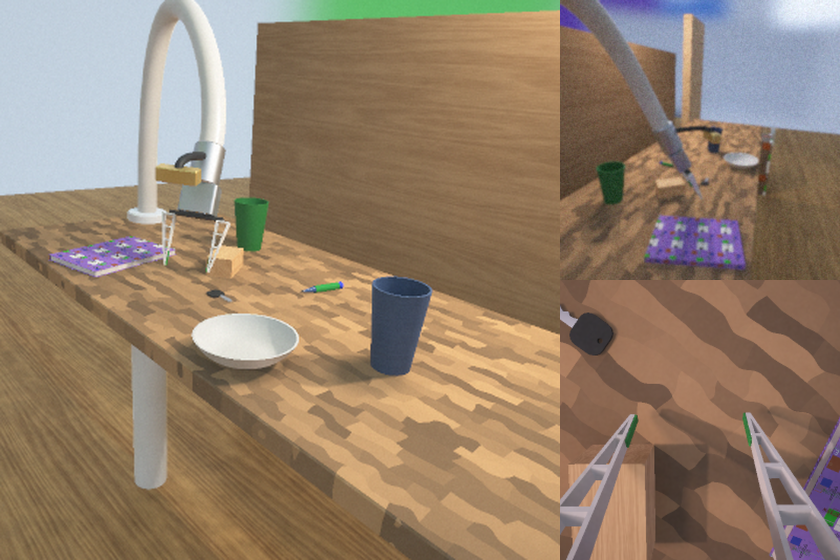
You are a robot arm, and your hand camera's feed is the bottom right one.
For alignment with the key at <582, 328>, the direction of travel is left.
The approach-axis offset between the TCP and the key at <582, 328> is 3.7 centimetres.
